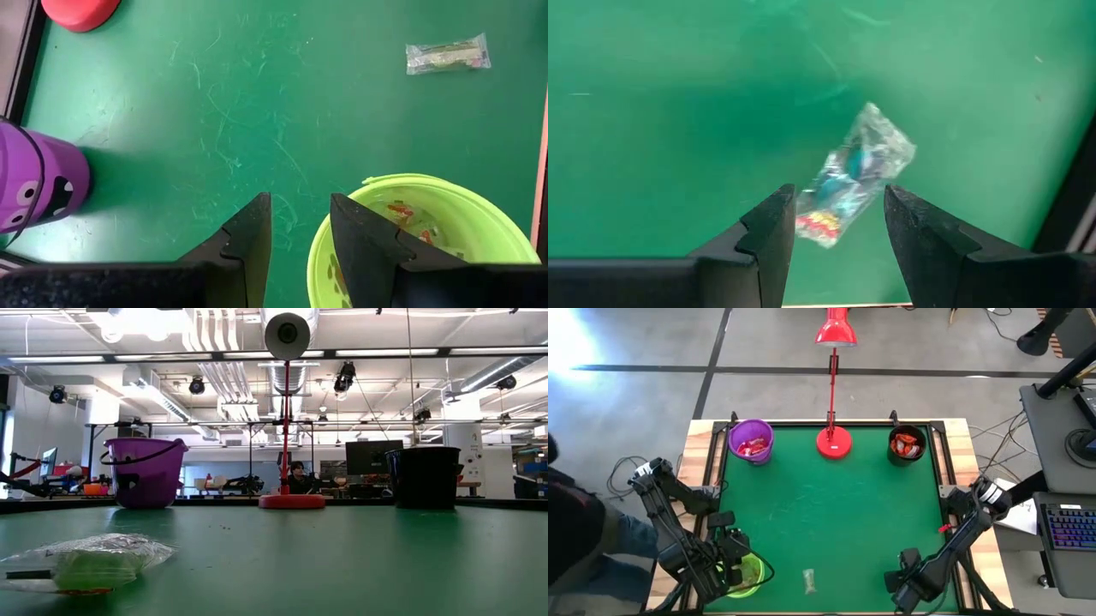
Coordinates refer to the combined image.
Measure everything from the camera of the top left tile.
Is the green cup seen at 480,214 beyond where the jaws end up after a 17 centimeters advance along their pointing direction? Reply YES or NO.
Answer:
NO.
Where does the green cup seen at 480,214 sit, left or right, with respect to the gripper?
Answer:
Right, as far as I can tell.
